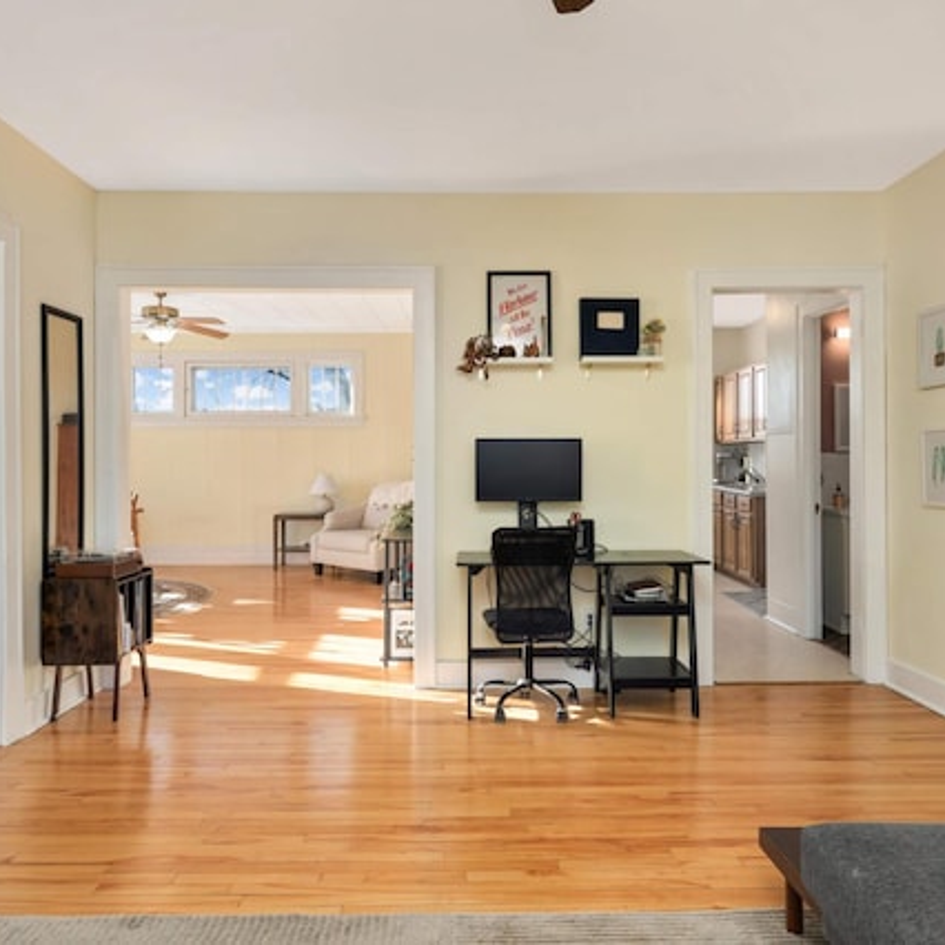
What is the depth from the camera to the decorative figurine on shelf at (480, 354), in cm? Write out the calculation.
Opposite edges: (483, 334), (468, 375)
Physical span across the line of sight ≈ 23.6 cm
Apparent span = √((483 - 468)² + (375 - 334)²) = 44 px
Focal length ≈ 860 px
Distance from the camera = focal length · physical span / apparent span = 860 · 23.6 / 44 = 461.3 cm
